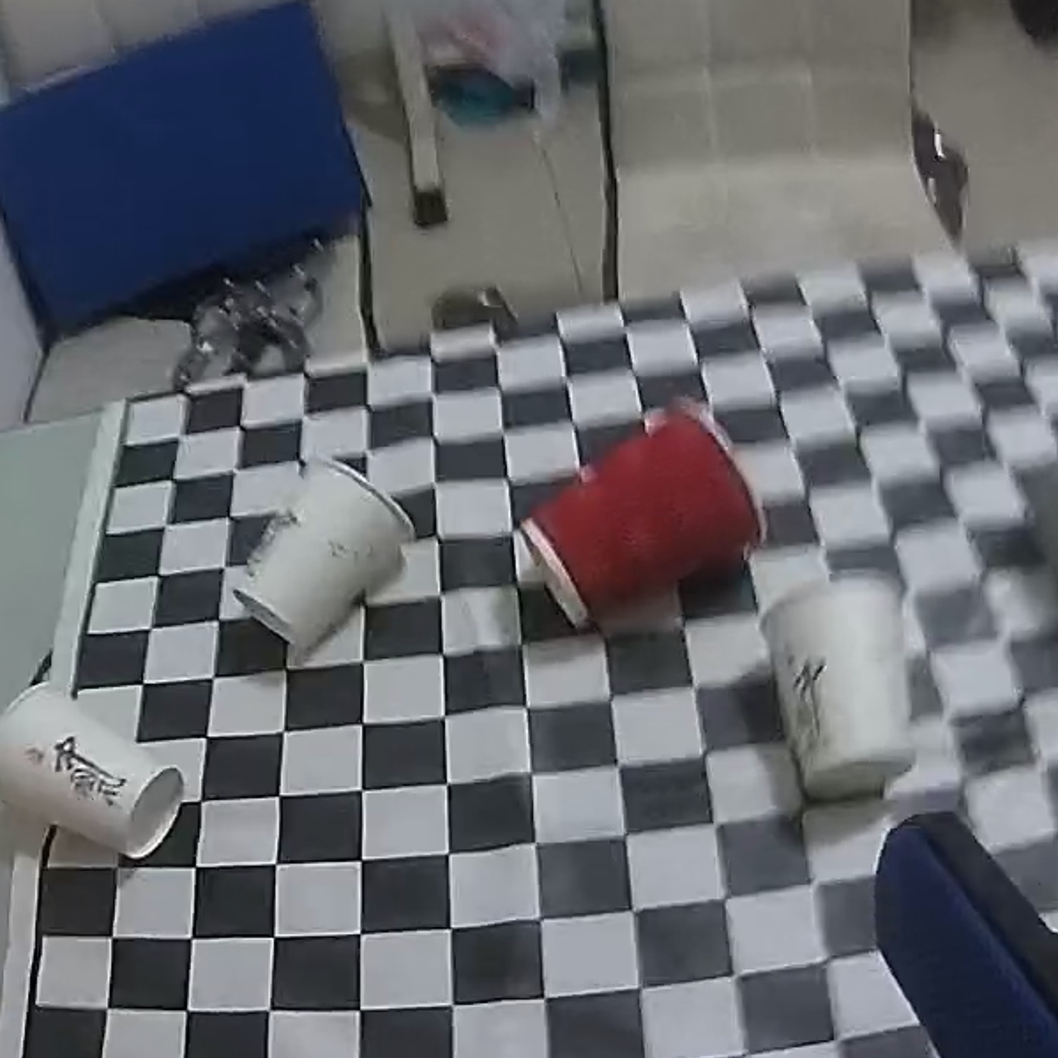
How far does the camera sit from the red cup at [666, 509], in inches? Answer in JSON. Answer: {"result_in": 21.9}
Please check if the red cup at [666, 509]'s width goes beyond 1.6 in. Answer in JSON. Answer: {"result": true}
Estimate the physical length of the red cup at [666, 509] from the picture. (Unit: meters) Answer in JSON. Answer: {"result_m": 0.119}
